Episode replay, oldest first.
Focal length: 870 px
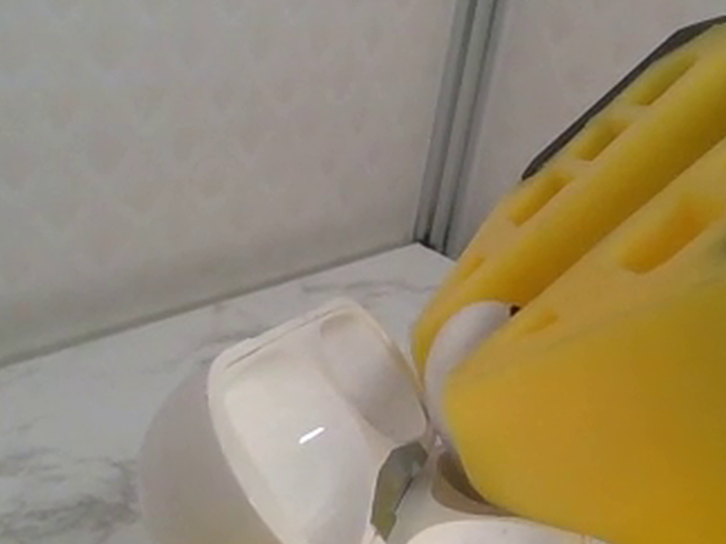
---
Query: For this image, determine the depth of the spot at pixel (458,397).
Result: 8.4 cm.
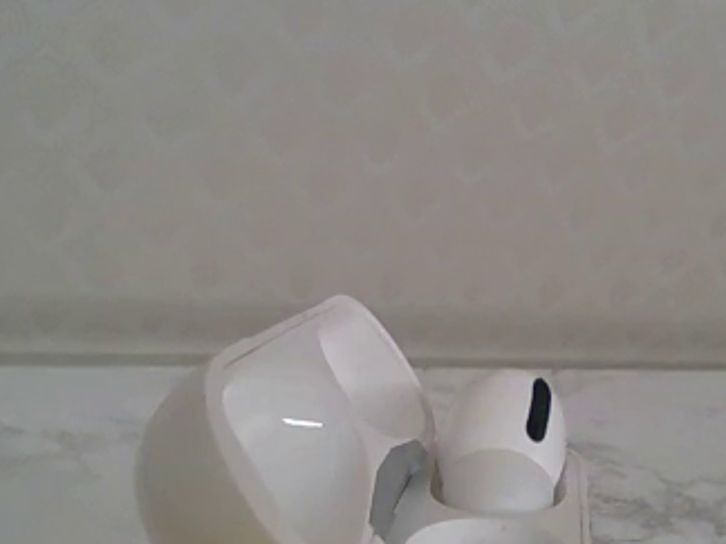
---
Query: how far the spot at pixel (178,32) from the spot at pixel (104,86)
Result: 5.0 cm.
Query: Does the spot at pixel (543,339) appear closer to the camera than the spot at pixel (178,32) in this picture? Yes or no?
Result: No.
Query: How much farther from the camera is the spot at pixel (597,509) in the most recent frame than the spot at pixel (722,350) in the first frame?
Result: 46.4 cm.
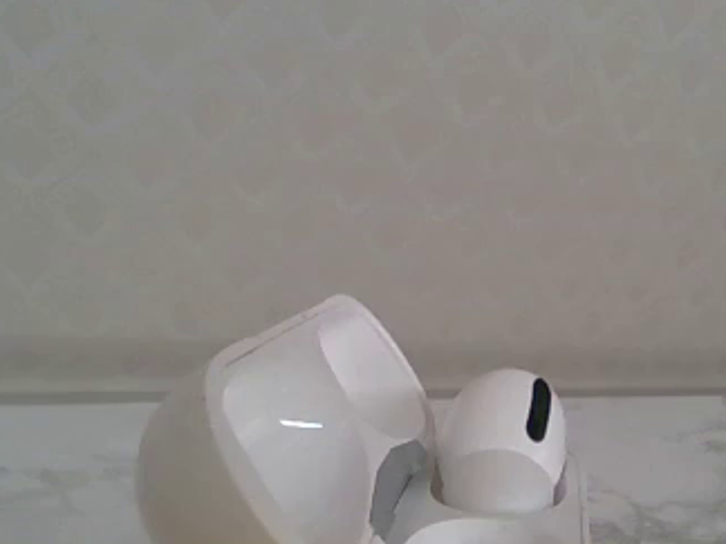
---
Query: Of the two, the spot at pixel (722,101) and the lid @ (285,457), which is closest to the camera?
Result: The lid @ (285,457).
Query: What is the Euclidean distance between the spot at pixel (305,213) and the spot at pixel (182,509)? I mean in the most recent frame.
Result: 52.2 cm.
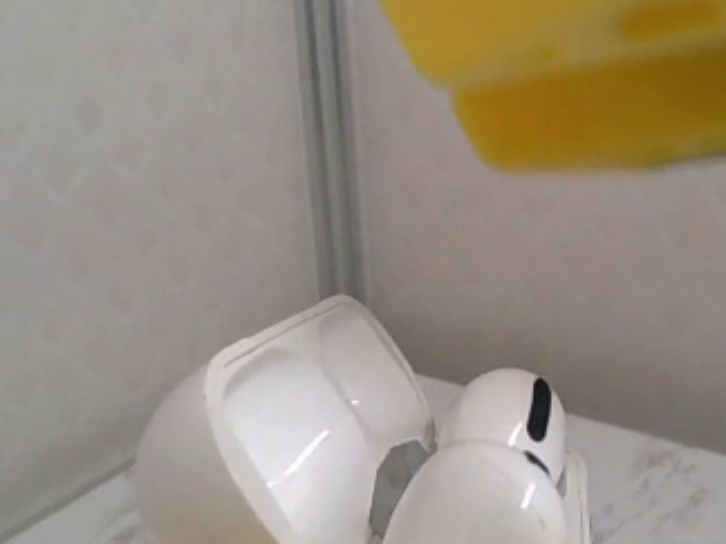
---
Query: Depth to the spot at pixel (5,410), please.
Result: 63.8 cm.
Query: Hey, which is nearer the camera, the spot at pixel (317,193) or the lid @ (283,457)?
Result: The lid @ (283,457).
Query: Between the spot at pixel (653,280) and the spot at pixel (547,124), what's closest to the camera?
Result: The spot at pixel (547,124).
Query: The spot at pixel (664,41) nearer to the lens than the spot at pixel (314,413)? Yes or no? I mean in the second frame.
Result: No.
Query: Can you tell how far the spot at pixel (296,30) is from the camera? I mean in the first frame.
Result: 70.0 cm.
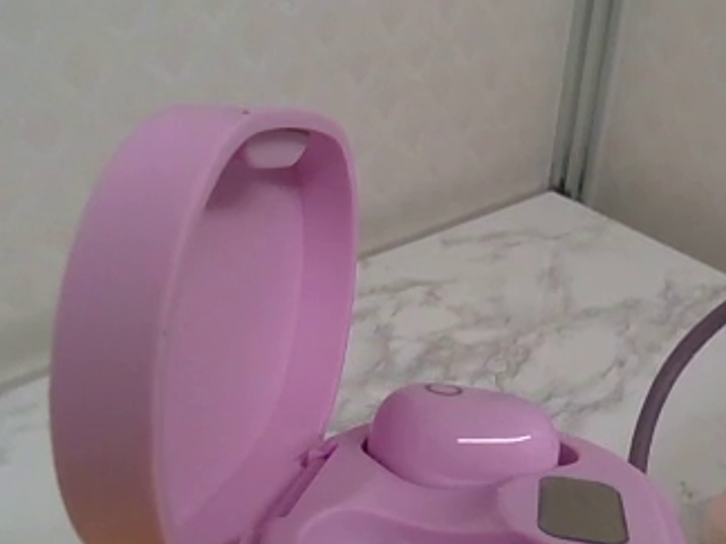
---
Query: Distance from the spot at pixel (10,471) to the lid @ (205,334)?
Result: 49.9 cm.
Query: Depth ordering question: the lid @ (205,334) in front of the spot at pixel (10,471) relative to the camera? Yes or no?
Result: Yes.
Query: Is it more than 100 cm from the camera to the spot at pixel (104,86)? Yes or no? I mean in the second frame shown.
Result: No.
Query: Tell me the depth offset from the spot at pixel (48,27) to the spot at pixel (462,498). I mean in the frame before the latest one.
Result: -55.3 cm.
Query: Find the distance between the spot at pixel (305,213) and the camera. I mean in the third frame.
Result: 58.3 cm.
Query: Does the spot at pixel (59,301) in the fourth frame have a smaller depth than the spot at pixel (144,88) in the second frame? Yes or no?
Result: No.
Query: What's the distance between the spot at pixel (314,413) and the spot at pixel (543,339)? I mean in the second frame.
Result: 62.8 cm.
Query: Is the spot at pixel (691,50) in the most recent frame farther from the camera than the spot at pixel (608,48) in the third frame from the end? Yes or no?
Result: Yes.
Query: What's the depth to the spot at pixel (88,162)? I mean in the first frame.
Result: 61.2 cm.
